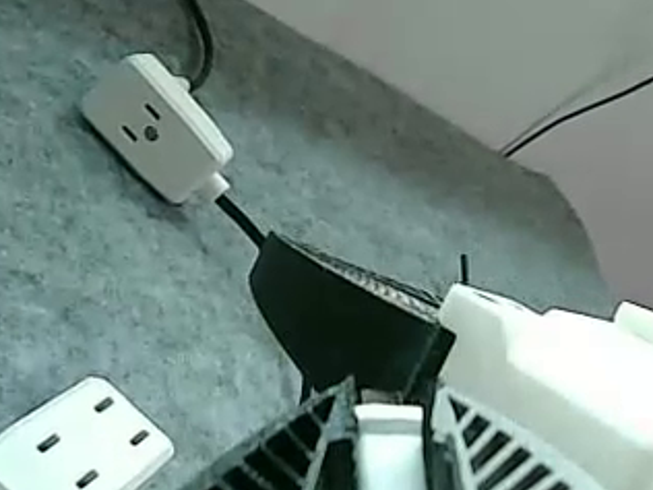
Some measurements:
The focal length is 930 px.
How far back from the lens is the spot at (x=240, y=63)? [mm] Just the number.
501
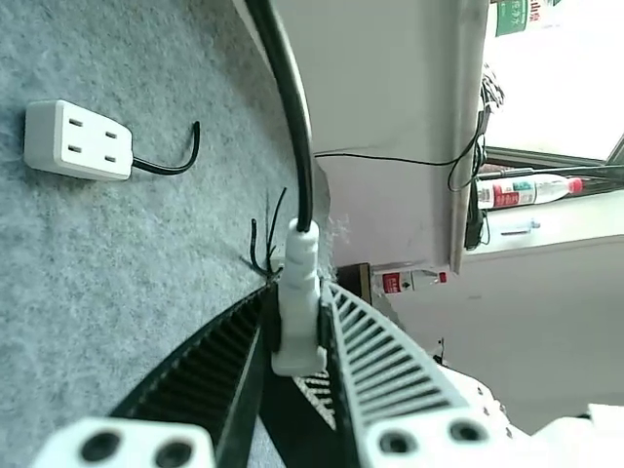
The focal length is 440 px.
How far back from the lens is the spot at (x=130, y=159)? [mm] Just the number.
231
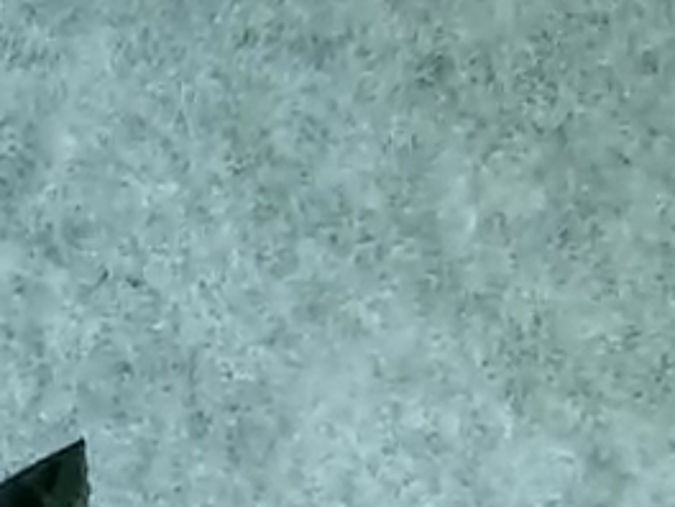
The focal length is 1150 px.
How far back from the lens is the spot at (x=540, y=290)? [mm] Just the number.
184
